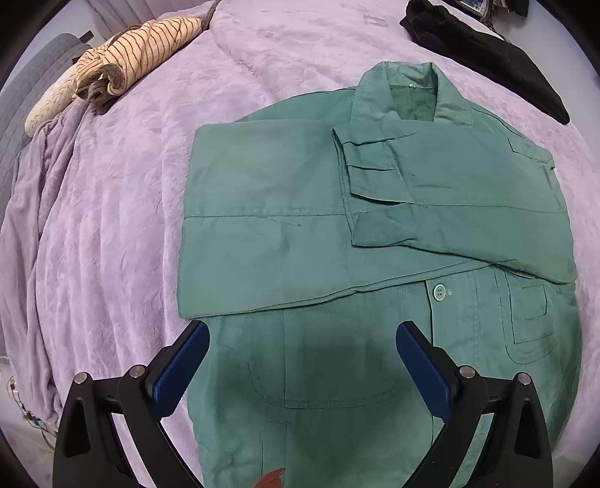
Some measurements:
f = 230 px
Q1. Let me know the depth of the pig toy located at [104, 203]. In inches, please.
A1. no pig toy in this image

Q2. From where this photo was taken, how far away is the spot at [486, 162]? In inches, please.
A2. 7.7

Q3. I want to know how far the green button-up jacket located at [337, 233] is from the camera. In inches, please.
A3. 7.7

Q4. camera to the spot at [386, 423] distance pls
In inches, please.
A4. 5.9

